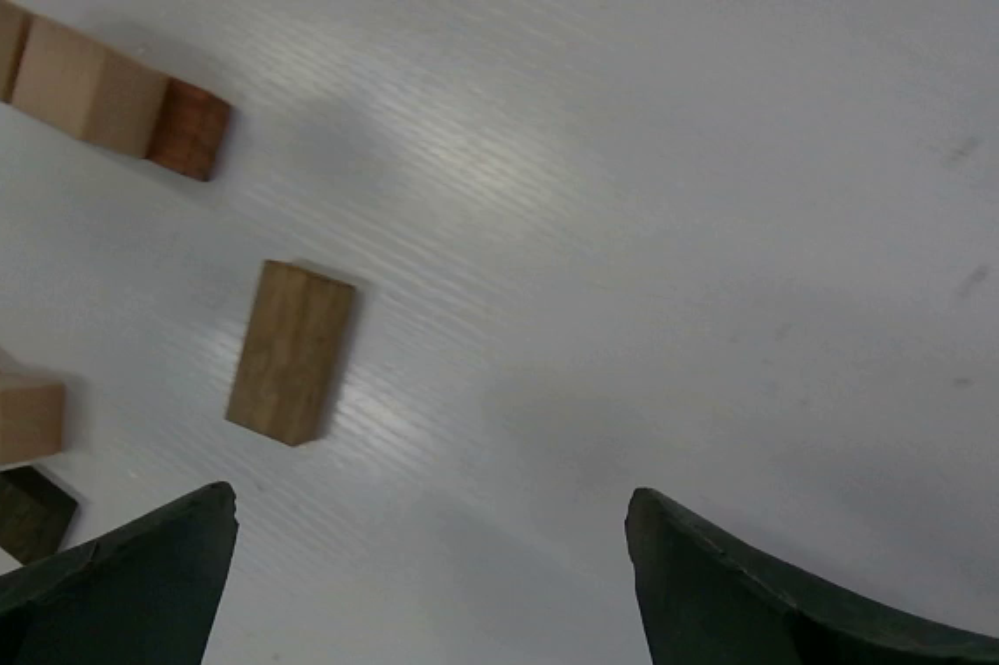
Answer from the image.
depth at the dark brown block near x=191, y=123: 9.3 inches
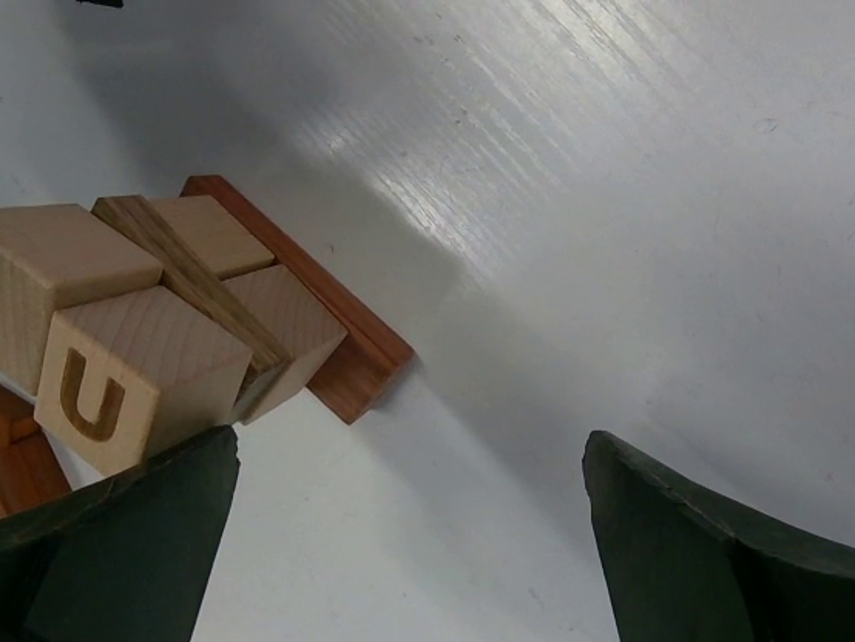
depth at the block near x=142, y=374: 4.7 inches
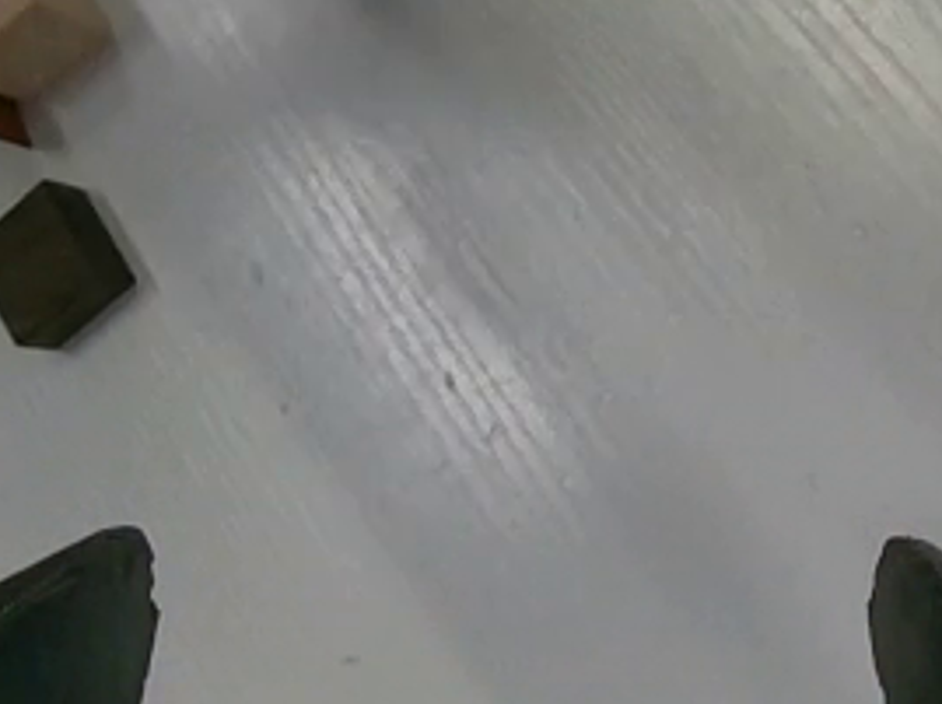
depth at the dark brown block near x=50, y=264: 12.9 inches
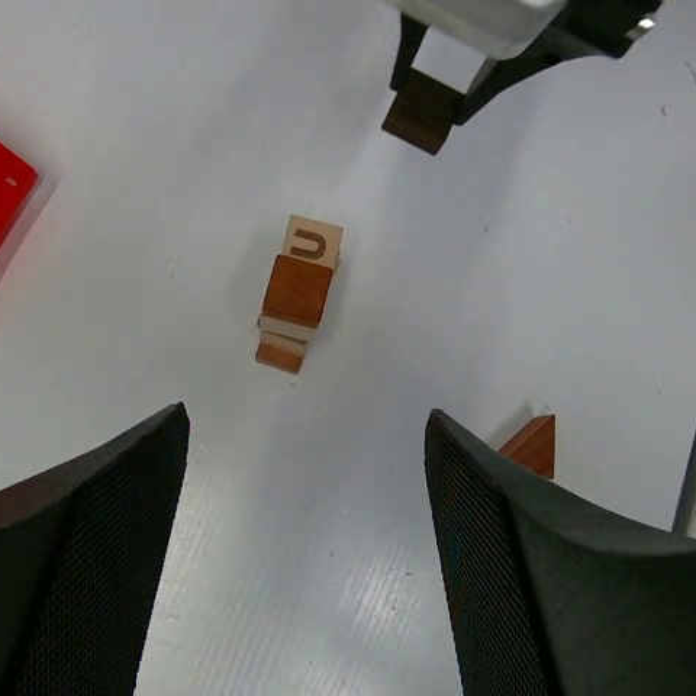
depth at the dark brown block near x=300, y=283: 11.2 inches
